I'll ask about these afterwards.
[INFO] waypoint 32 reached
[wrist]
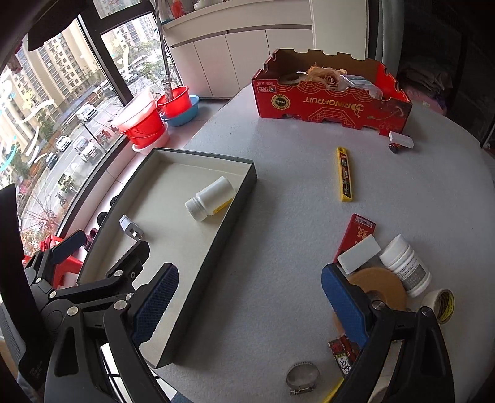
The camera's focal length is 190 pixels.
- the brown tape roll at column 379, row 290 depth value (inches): 5.9
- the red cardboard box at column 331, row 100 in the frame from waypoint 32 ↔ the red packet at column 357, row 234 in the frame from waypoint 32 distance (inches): 8.9
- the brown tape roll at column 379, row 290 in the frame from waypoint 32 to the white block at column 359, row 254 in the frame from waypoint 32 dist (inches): 1.8
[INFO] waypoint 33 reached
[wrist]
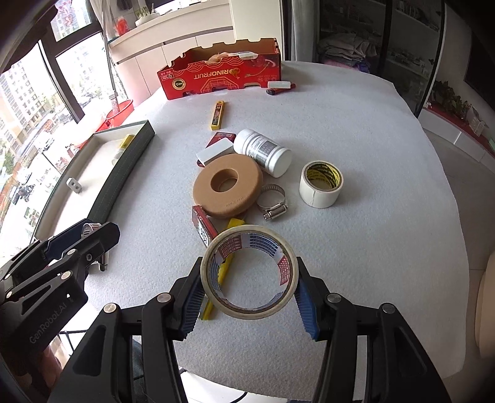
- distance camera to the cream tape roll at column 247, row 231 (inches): 4.2
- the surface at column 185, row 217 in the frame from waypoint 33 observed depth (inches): 8.6
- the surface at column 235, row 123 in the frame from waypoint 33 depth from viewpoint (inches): 11.9
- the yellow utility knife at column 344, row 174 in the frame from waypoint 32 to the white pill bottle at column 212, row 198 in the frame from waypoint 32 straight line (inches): 7.2
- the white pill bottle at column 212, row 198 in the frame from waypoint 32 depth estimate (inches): 8.8
